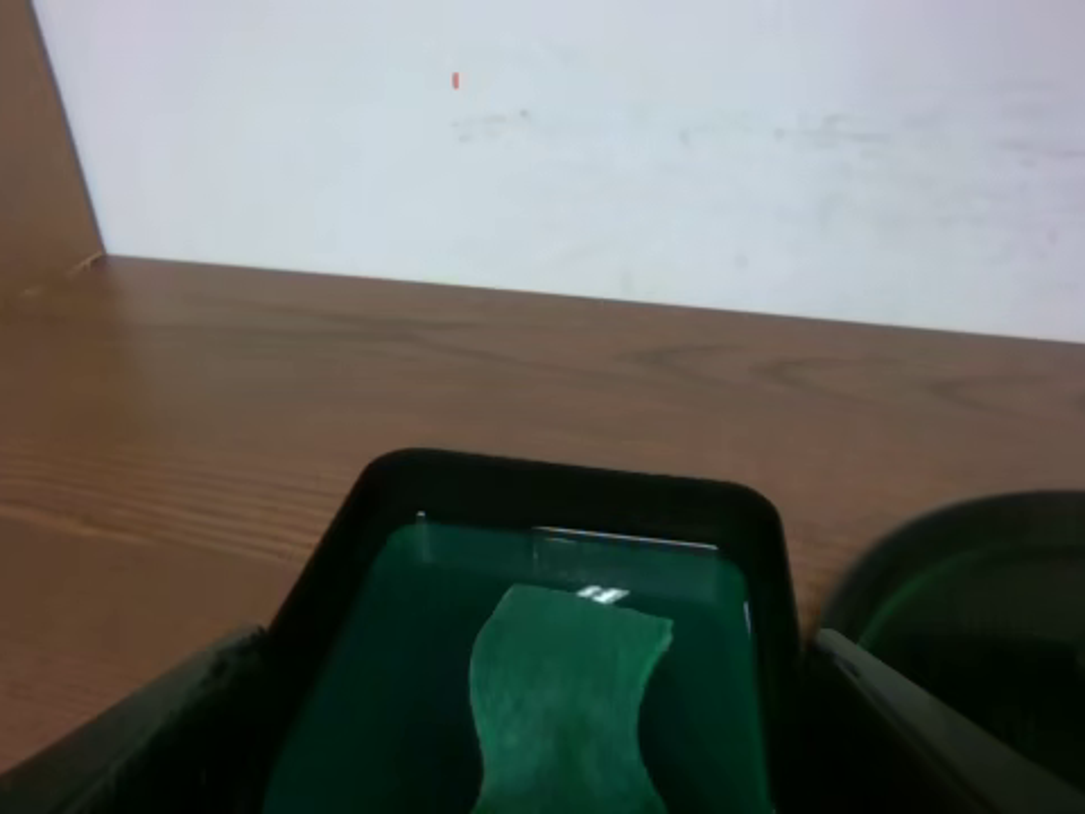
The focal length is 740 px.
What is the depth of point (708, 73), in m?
0.51
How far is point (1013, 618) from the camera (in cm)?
31.5
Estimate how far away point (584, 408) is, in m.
0.47
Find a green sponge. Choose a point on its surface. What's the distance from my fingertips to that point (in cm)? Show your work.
Where the fingertips would meet: at (530, 668), depth ≈ 9.5 cm
Green sponge: at (568, 652), depth ≈ 26.2 cm
Forward = object depth − fingertip depth = 26.2 − 9.5 = 16.7 cm
Right of the fingertips ≈ 1.2 cm
Down from the fingertips ≈ 5.3 cm
Distance = √(forward² + right² + down²) = √(16.7² + 1.2² + 5.3²) = 17.6 cm
